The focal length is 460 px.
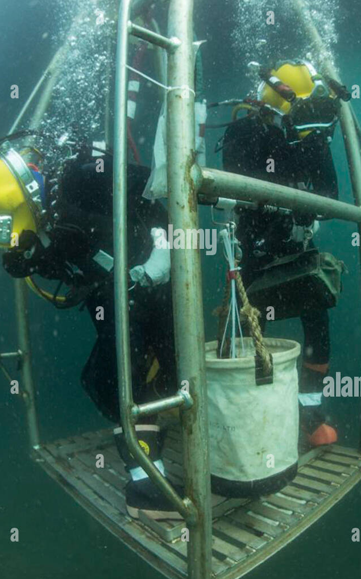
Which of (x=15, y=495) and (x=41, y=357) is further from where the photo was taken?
(x=41, y=357)

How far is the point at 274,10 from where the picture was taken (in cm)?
701

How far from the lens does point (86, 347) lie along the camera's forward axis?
609 inches

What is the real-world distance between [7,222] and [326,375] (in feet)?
8.40

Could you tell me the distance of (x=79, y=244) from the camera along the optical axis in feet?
8.90

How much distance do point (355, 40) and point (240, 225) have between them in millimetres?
5510

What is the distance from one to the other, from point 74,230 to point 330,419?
7.38 meters

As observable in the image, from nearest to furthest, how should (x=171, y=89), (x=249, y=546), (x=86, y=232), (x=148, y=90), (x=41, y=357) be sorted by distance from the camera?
(x=171, y=89) < (x=249, y=546) < (x=86, y=232) < (x=148, y=90) < (x=41, y=357)

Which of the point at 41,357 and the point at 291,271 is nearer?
the point at 291,271

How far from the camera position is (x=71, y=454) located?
11.4 ft

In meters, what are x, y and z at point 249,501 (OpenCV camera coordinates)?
(0.40, 1.22, 2.73)

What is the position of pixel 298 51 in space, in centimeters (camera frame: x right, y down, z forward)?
(186, -374, 708)

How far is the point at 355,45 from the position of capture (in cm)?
705

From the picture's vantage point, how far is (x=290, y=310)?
3.45 meters

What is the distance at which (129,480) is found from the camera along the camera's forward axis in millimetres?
2835

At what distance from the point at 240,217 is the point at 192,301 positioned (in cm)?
172

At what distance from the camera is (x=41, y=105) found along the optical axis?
3.68 metres

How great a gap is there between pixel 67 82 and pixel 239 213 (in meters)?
6.56

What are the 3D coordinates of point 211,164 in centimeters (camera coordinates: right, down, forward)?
(68, -271, 988)

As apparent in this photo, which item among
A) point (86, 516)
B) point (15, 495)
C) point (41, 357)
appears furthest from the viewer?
point (41, 357)

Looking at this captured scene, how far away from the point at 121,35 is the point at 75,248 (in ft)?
4.26

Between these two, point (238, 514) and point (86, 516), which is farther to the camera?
point (86, 516)

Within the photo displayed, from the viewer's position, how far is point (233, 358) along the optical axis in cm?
230
